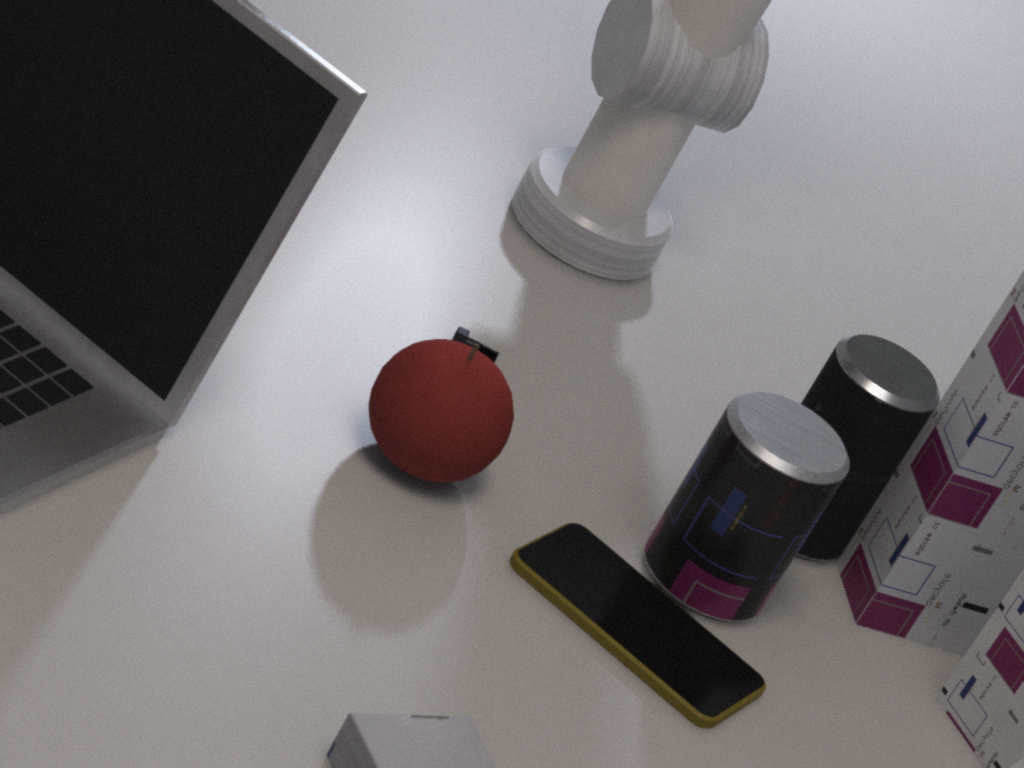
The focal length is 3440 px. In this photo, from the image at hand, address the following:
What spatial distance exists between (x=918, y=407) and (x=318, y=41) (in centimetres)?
51.7

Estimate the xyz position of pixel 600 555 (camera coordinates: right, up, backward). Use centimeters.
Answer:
(4.8, -9.3, -187.0)

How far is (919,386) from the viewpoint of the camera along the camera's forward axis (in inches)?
76.17

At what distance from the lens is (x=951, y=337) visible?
2282 millimetres

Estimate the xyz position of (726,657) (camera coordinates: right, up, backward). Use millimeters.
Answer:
(115, -147, -1846)

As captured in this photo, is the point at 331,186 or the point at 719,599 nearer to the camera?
the point at 719,599

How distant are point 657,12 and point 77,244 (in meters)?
0.435

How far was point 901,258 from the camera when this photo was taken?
234.3 centimetres

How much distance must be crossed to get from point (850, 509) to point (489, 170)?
14.59 inches

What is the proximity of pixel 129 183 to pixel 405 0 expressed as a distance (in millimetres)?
586

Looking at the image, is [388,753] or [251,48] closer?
[388,753]

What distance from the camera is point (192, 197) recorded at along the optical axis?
1756 millimetres

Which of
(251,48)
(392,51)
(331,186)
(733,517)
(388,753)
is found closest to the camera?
(388,753)

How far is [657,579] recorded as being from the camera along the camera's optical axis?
188.3 centimetres

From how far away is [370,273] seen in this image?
6.617 feet

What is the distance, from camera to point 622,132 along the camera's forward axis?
210.0cm

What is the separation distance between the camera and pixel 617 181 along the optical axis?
2114 millimetres
